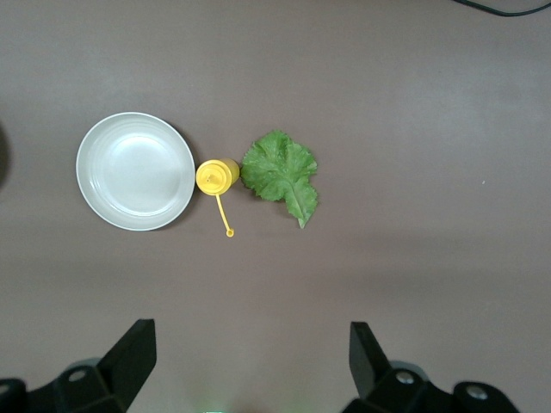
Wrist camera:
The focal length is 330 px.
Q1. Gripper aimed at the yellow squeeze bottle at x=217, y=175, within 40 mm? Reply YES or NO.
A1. NO

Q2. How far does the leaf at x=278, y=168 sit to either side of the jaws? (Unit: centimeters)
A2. I'd say 1.6 cm right.

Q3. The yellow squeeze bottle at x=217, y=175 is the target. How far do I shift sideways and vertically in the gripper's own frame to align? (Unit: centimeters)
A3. It's 6.4 cm left and 6.9 cm up.

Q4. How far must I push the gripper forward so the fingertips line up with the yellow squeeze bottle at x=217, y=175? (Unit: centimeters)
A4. Still 27.5 cm.

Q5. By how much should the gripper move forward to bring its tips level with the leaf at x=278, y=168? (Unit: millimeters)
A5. The leaf at x=278, y=168: 418 mm.

